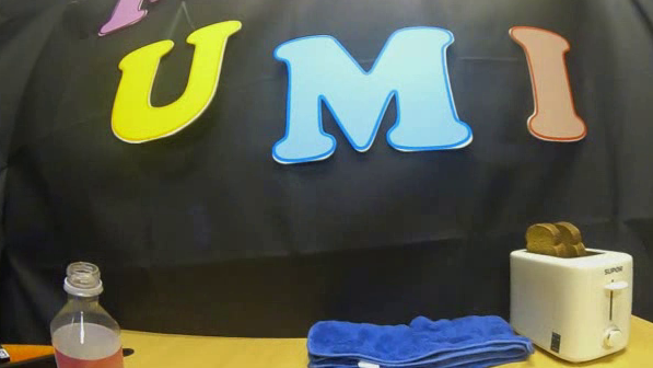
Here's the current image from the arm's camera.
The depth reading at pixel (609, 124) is sixty-one centimetres.
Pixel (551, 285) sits forty centimetres from the camera.
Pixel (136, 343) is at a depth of sixty-two centimetres.
